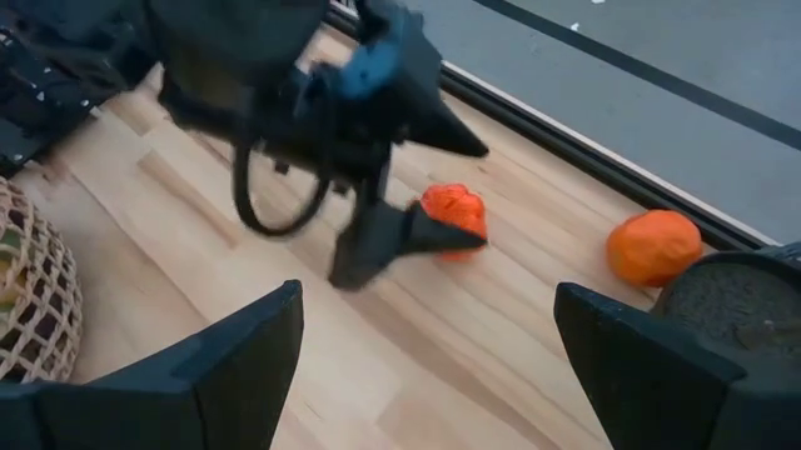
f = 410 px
I need to move sideways to line up with the basket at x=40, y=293, and the move is 351 millimeters to the left.
The left/right gap between the gripper fingers and the orange at x=655, y=245 measures 211 millimeters to the right.
The remaining forward travel before the fingers are even with the orange at x=655, y=245 is 224 millimeters.
The forward offset of the basket from the gripper's fingertips along the gripper's pointing direction is 240 millimeters.
